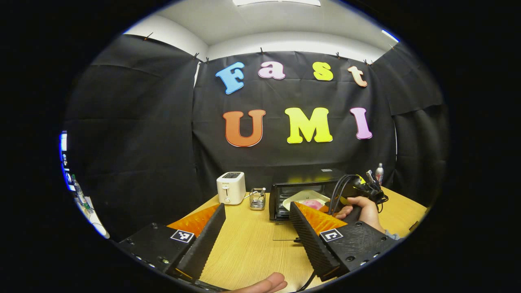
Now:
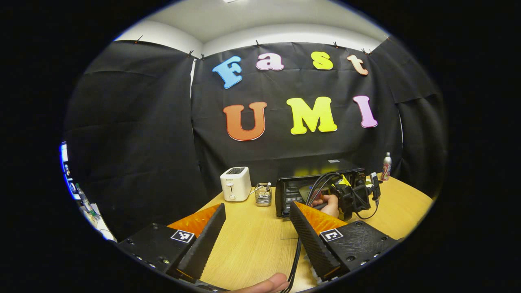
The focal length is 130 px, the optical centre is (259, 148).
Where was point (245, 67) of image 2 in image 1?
[247, 74]
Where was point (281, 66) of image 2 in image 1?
[282, 75]
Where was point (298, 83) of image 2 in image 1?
[298, 93]
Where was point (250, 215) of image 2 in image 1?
[243, 218]
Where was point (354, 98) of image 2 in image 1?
[351, 110]
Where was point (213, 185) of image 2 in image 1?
[209, 188]
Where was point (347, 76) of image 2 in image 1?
[346, 87]
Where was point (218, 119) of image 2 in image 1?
[217, 124]
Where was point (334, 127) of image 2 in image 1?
[330, 138]
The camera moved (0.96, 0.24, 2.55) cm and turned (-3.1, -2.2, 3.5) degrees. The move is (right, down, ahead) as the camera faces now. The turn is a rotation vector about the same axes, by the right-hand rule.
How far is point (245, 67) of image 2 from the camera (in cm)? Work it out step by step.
In image 1: (247, 74)
Lens distortion: too large to triangulate
Depth ≈ 82.6 cm
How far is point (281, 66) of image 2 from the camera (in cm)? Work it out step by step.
In image 1: (282, 75)
Lens distortion: too large to triangulate
Depth ≈ 80.8 cm
